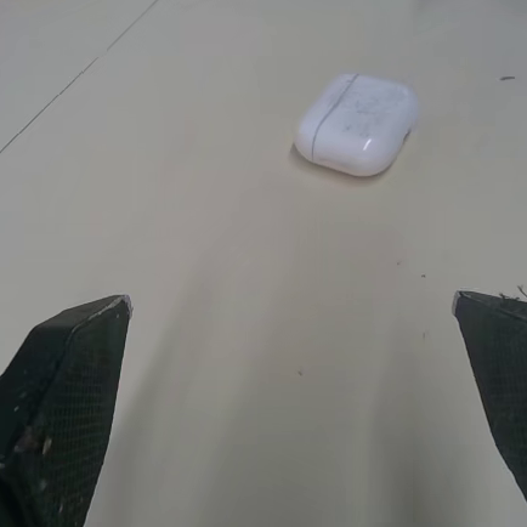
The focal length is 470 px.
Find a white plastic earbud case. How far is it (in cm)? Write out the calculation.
Pixel: (352, 132)
Opposite edges: (311, 108), (405, 139)
Span in the image = √((405 − 311)² + (139 − 108)²) = 99 px
True span ≈ 4.3 cm
Depth = focal length × true span ÷ span in the image = 470 × 4.3 ÷ 99 = 20.4 cm
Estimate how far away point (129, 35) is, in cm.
32.0
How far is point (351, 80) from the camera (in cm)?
22.1
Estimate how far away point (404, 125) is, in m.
0.21
